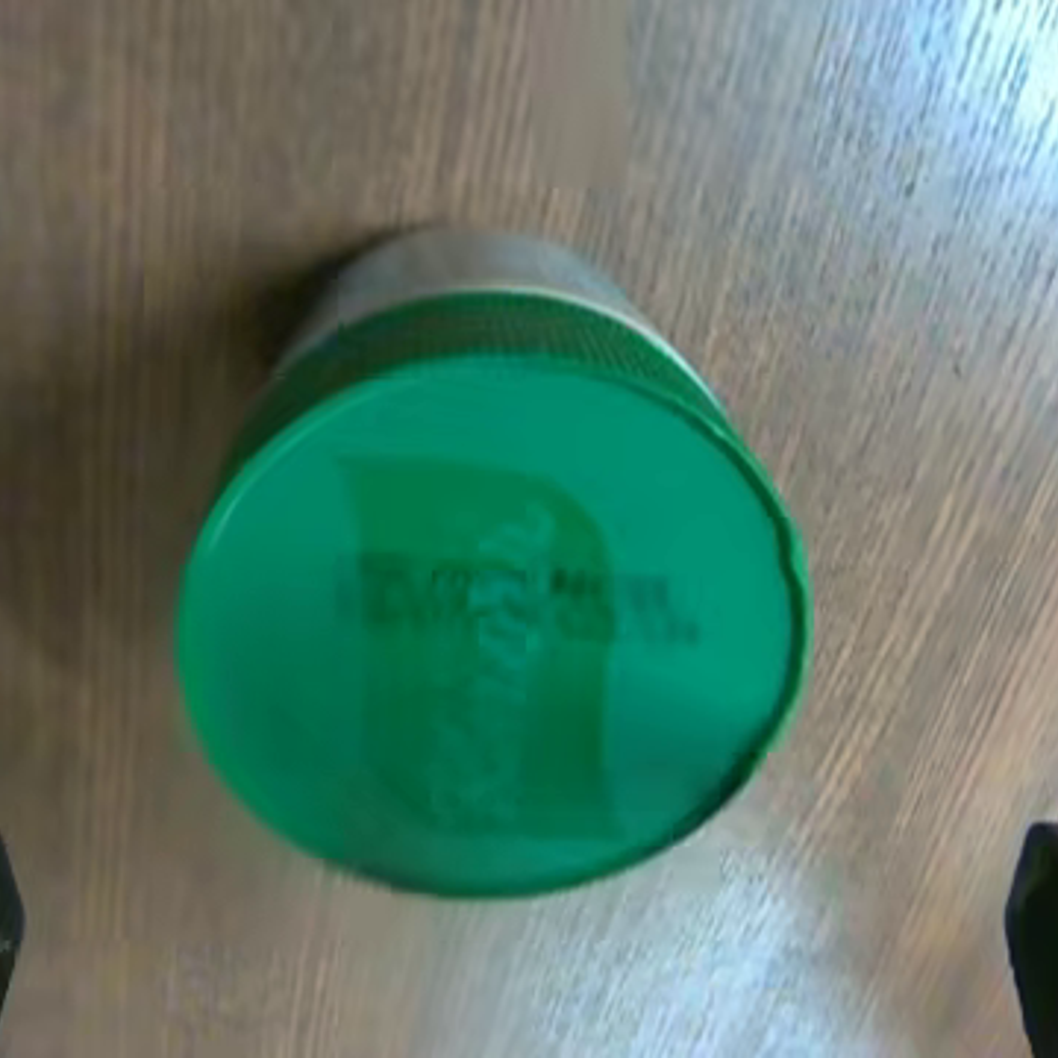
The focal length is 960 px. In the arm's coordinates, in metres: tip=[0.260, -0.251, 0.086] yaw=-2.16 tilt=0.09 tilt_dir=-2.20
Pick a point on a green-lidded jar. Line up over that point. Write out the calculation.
Green-lidded jar: at (489, 630)
Where the gripper would land: (512, 792)
Offset right in the image ≈ -0.002 m
Offset up in the image ≈ 0.021 m
Image right, in the arm's axes = (cos(yaw), sin(yaw)) = (cos(-2.16), sin(-2.16)) = (-0.556, -0.831)
Image up, in the arm's axes = (-sin(yaw), cos(yaw)) = (0.831, -0.556)
Move = offset right * image right + offset up * image up = -0.002 * (-0.556, -0.831) + 0.021 * (0.831, -0.556) = (0.019, -0.010) m
Target = tip + move = (0.260, -0.251) + (0.019, -0.010) = (0.279, -0.261) m
Distance to move = sqrt(0.019^2 + (-0.010)^2) = 0.021 m
Lined up already (within 0.02 m)? 0.021 >= 0.02, so no
